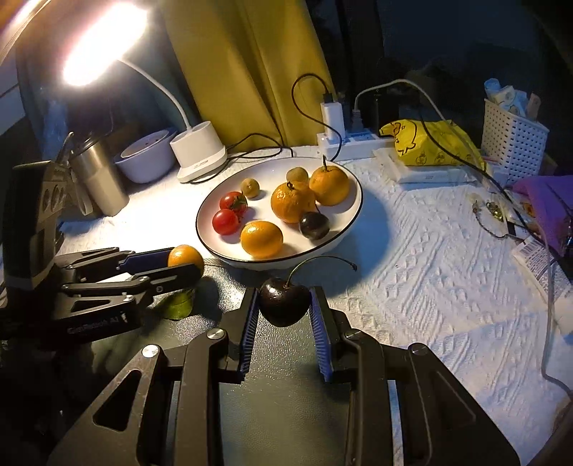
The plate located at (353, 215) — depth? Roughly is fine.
~18 cm

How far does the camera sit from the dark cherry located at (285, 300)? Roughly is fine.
~11 cm

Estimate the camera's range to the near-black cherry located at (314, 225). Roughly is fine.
~19 cm

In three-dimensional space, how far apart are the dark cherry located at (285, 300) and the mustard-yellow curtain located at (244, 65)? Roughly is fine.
~35 cm

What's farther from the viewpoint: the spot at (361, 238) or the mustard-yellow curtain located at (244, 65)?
the mustard-yellow curtain located at (244, 65)

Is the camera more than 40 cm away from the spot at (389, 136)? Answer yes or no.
no

